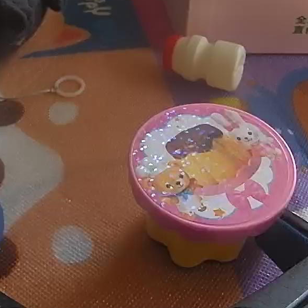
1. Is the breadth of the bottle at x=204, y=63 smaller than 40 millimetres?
Yes
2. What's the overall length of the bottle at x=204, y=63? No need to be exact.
Approx. 42 millimetres
